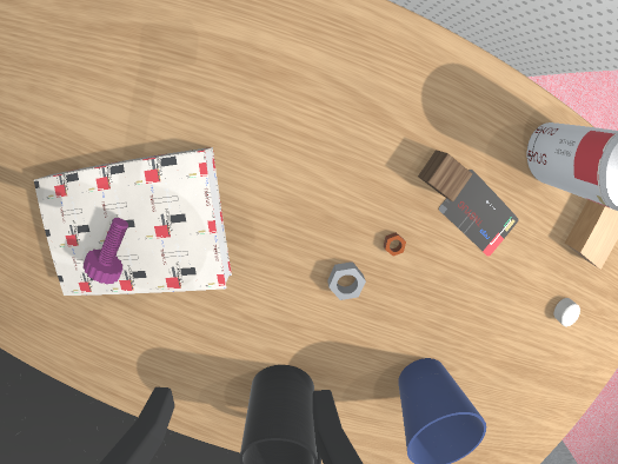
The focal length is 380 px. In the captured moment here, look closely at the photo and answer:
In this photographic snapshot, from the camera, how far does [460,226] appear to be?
0.369m

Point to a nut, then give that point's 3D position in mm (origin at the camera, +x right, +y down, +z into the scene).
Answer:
[350, 289], at (42, 58, 379)

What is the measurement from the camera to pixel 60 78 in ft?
1.017

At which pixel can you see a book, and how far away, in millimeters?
(154, 217), 326 millimeters

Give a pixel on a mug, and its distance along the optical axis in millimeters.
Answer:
(280, 421), 328 millimeters

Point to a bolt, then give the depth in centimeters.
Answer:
(105, 260), 31.1 centimeters

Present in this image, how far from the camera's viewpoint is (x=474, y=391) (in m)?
0.440

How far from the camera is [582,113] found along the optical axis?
1.159m

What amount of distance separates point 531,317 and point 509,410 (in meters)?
0.161

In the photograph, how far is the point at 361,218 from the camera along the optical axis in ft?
1.197

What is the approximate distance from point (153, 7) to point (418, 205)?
32.3 centimetres

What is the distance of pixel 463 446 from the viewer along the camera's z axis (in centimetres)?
34.2

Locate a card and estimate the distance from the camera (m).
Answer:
(480, 214), 0.366 m

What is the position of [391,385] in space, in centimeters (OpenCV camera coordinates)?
(10.3, 18.7, 43.0)

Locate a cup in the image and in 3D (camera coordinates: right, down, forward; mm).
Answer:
(434,403), at (126, 168, 334)

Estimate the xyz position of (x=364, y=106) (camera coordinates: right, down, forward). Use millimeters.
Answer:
(52, -115, 333)

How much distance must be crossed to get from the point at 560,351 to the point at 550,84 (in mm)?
1131

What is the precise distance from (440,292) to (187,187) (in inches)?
11.07

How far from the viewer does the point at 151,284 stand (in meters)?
0.346

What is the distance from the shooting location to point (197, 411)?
43.8cm
